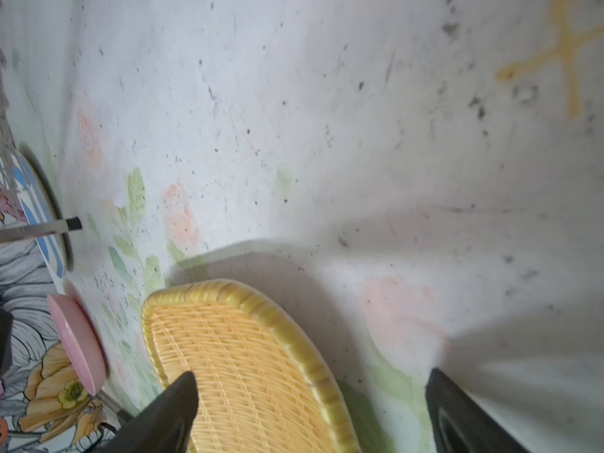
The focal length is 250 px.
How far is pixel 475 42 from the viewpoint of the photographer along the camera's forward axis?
6.8cm

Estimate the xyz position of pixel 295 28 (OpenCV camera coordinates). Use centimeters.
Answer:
(-0.2, -6.9, 9.9)

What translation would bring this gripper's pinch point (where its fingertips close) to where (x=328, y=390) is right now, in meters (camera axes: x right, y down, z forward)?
(0.007, 0.010, 0.010)

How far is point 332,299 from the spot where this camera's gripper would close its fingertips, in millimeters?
36

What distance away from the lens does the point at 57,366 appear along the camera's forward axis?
0.608 m

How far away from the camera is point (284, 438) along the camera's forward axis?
0.154 metres

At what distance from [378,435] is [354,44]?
0.161 meters

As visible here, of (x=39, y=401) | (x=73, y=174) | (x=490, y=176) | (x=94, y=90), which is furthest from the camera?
(x=39, y=401)

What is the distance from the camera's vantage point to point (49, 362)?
0.600 m

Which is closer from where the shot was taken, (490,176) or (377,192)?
(490,176)

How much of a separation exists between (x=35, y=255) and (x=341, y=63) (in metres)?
0.823

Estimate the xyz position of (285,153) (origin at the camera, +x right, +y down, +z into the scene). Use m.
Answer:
(-0.007, -0.030, 0.116)

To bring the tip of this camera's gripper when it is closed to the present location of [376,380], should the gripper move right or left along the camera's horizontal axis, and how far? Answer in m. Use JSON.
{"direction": "right", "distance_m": 0.031}

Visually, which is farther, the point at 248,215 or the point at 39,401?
the point at 39,401

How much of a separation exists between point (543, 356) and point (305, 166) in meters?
0.103

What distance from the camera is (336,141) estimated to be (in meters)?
0.099

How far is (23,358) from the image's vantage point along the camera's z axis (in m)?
0.573

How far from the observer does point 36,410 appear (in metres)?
0.574

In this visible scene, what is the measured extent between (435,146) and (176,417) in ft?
0.372

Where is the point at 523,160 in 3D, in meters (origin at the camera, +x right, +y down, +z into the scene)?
(0.060, -0.017, 0.067)

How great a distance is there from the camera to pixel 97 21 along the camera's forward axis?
18.7 cm

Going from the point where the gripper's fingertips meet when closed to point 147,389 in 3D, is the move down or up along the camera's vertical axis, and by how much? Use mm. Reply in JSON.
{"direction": "down", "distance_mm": 168}

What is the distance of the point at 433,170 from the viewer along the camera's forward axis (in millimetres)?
81

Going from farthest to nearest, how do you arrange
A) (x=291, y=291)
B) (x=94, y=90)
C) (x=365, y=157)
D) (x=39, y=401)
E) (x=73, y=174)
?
1. (x=39, y=401)
2. (x=73, y=174)
3. (x=94, y=90)
4. (x=291, y=291)
5. (x=365, y=157)

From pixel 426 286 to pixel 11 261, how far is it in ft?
2.772

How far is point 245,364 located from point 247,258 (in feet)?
0.207

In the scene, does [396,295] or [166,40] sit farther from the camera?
[166,40]
